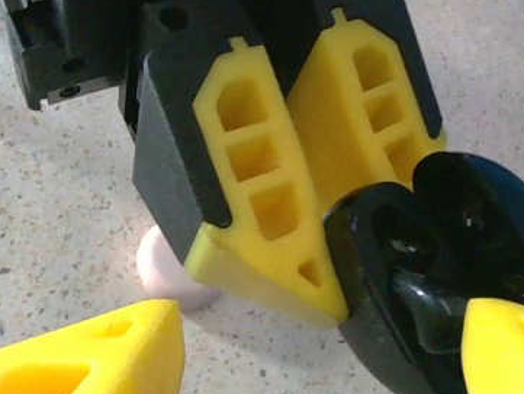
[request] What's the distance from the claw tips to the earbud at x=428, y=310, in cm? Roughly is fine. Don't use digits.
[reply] Two centimetres.
